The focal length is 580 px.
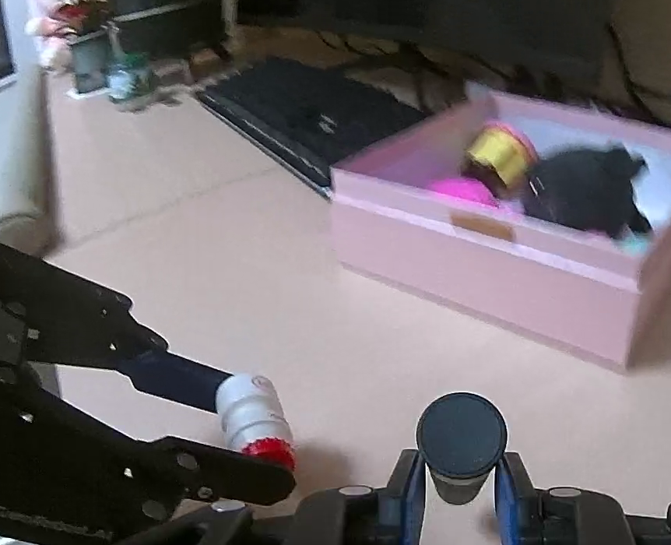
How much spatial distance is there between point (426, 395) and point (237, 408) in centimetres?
10.4

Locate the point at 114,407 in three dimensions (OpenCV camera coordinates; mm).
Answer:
(-127, 71, 305)

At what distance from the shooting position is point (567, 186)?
32.7cm

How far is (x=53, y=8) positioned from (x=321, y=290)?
1016mm

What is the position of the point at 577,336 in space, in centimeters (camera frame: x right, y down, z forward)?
(12.3, 3.2, 27.7)

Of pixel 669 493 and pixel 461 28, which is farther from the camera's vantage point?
pixel 461 28

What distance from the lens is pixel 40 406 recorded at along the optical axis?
0.147 meters

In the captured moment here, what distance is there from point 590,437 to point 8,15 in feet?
8.850

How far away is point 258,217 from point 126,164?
0.875ft

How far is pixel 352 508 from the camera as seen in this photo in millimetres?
92

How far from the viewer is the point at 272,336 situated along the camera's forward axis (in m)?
0.336

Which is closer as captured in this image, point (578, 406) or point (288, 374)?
point (578, 406)

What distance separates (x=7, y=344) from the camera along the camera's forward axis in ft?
0.543

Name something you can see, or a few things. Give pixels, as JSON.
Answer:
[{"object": "black marker", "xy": [461, 434]}]

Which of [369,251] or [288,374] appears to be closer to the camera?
[288,374]

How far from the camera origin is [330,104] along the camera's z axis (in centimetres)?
57.6

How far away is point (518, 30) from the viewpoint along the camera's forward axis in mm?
459

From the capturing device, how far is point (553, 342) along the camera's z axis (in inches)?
11.45
